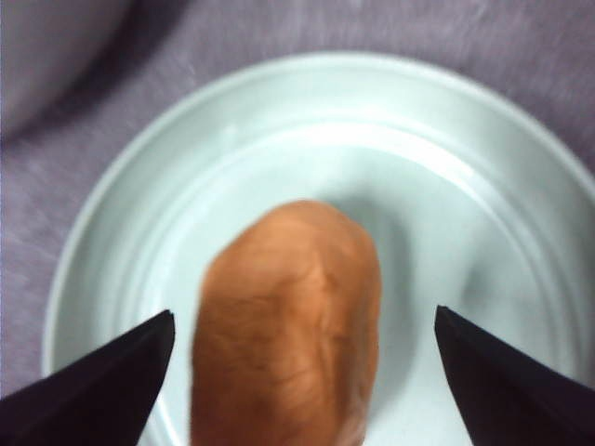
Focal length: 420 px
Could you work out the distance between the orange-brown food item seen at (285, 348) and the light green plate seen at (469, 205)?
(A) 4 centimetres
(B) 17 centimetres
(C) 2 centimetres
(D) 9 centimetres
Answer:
(D)
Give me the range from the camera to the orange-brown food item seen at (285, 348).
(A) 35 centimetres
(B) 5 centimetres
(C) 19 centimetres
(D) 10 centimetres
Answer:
(D)
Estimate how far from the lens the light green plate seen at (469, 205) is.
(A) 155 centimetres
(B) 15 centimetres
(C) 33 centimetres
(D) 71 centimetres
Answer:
(B)
